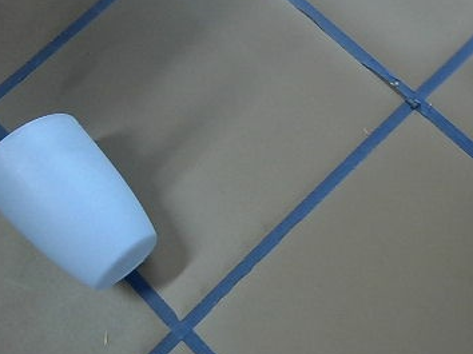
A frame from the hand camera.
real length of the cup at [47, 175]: 0.116 meters
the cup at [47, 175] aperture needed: 0.070 meters
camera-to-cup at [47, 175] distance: 0.392 meters
